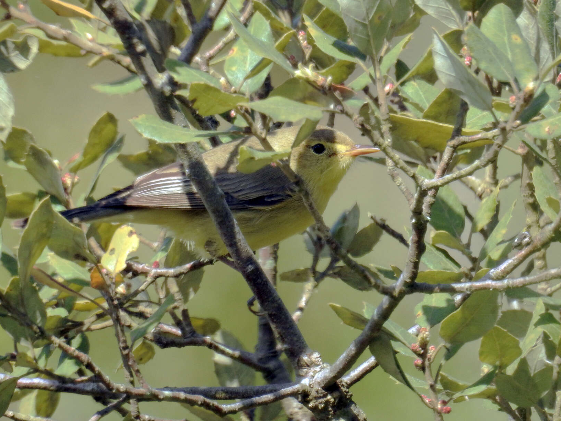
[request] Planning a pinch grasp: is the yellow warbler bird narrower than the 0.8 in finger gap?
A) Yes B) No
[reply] B) No
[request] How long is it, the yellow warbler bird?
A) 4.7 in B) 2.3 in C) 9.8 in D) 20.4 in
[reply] A) 4.7 in
